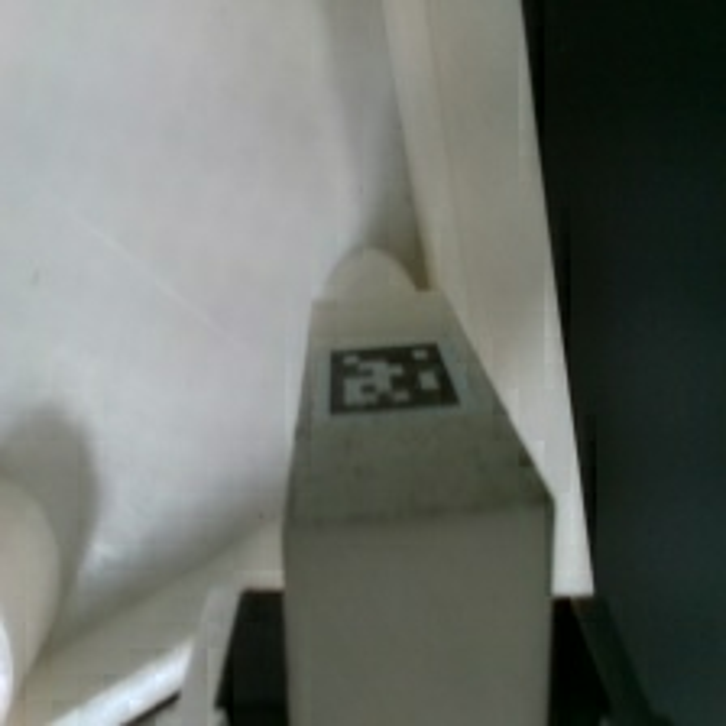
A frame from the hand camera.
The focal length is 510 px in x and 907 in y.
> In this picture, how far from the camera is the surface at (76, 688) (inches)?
approx. 6.1 inches
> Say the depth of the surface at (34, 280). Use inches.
approx. 5.5 inches
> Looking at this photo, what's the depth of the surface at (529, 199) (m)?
approx. 0.120 metres
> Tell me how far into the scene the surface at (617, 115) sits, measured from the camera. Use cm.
approx. 14.7 centimetres
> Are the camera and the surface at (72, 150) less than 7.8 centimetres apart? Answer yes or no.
no
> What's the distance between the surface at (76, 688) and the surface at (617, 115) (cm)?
approx. 18.7 centimetres
